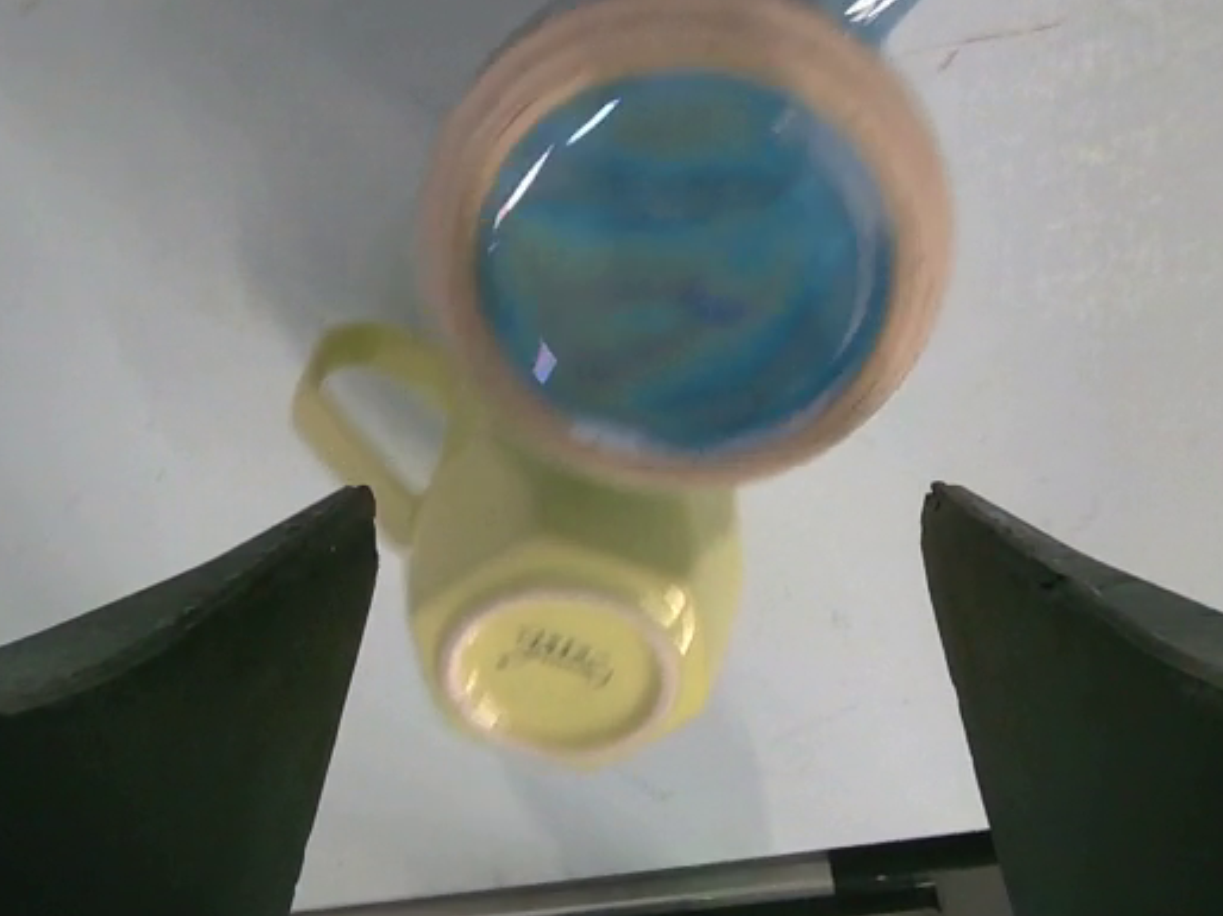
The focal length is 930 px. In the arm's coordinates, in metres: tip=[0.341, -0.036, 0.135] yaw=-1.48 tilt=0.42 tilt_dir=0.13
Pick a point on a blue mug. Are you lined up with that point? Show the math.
Blue mug: at (686, 198)
Spot straight below the gripper: (649, 485)
Error right in the picture ≈ 0.006 m
Error up in the picture ≈ 0.049 m
Picture right, in the arm's axes = (cos(yaw), sin(yaw)) = (cos(-1.48), sin(-1.48)) = (0.091, -0.996)
Picture up, in the arm's axes = (-sin(yaw), cos(yaw)) = (0.996, 0.091)
Move = error right × picture right + error up × picture up = 0.006 × (0.091, -0.996) + 0.049 × (0.996, 0.091) = (0.049, -0.002) m
Target = tip + move = (0.341, -0.036) + (0.049, -0.002) = (0.390, -0.038) m
Distance to move = √(0.049² + (-0.002)²) = 0.049 m
Lined up (within 0.02 m)? 0.049 ≥ 0.02, so no
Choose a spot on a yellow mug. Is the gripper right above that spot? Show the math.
Yellow mug: at (569, 593)
Spot straight below the gripper: (649, 485)
Error right in the picture ≈ -0.016 m
Error up in the picture ≈ -0.029 m
Picture right, in the arm's axes = (cos(yaw), sin(yaw)) = (cos(-1.48), sin(-1.48)) = (0.091, -0.996)
Picture up, in the arm's axes = (-sin(yaw), cos(yaw)) = (0.996, 0.091)
Move = error right × picture right + error up × picture up = -0.016 × (0.091, -0.996) + (-0.029) × (0.996, 0.091) = (-0.030, 0.013) m
Target = tip + move = (0.341, -0.036) + (-0.030, 0.013) = (0.311, -0.023) m
Distance to move = √((-0.030)² + 0.013²) = 0.033 m
Lined up (within 0.02 m)? 0.033 ≥ 0.02, so no
